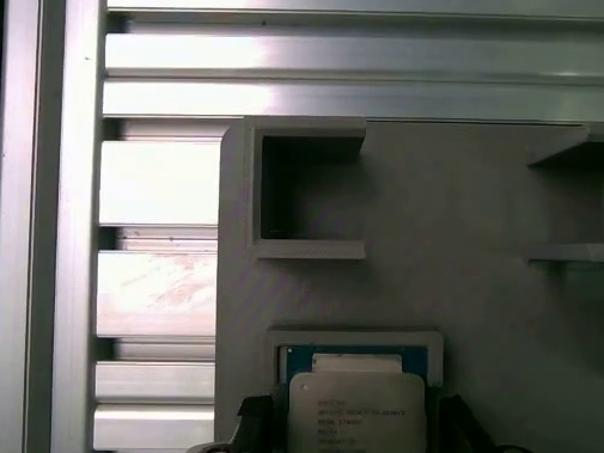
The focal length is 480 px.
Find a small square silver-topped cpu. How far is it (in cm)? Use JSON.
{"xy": [355, 422], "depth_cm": 14.5}
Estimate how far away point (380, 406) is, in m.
0.145
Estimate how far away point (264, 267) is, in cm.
16.5
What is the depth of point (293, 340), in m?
0.152
